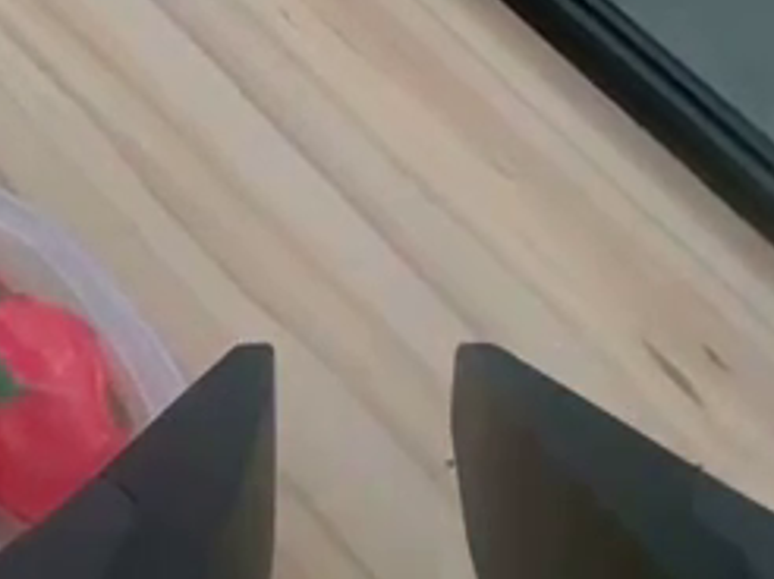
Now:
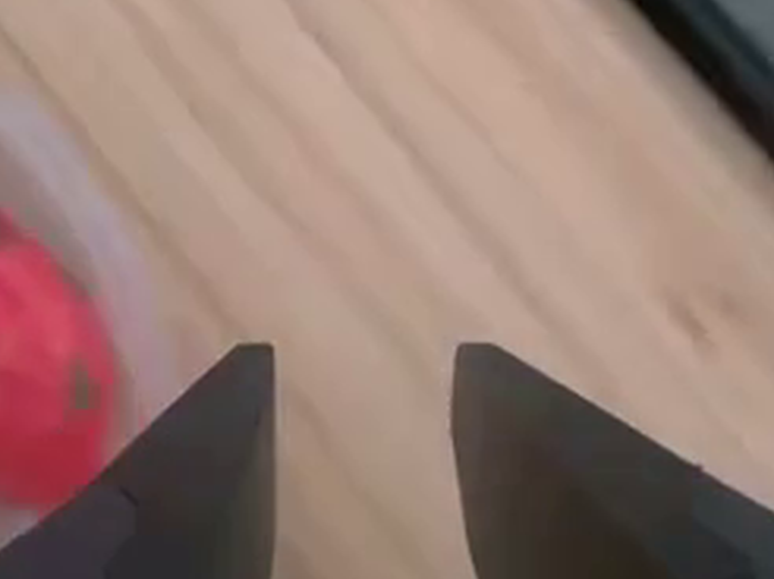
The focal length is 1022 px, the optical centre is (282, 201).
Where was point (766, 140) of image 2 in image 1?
[732, 193]
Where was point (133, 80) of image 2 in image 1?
[116, 196]
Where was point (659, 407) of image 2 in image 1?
hidden
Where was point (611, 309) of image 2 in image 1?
[598, 373]
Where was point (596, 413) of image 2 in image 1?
on the gripper
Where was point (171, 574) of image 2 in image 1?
on the gripper
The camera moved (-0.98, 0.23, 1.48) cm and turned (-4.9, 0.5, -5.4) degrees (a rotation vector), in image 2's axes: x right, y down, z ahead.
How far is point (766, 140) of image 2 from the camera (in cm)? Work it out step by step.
Match in image 1: (732, 193)
Lens distortion: small
With the camera's turn undone = (732, 193) rotated by (4.9, -0.5, 5.4) degrees = (725, 148)
Shift in x = 725 − 766 = -41 px
Pixels from centre = 725 − 282 = 443 px
Depth = (focal length × move right − pixels from centre × move ahead) ÷ shift = (1022 × (-0.98) − 443 × 1.48) ÷ (-41) = (-1001.56 − 655.64) ÷ (-41) = -1657.2 ÷ (-41) = 40.4 cm
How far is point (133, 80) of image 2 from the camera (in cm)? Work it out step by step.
Match in image 1: (116, 196)
Lens distortion: small
With the camera's turn undone = (116, 196) rotated by (4.9, -0.5, 5.4) degrees = (111, 92)
Shift in x = 111 − 133 = -22 px
Pixels from centre = 111 − 282 = -171 px
Depth = (focal length × move right − pixels from centre × move ahead) ÷ shift = (1022 × (-0.98) − (-171) × 1.48) ÷ (-22) = (-1001.56 − (-253.08)) ÷ (-22) = -748.48 ÷ (-22) = 34.0 cm
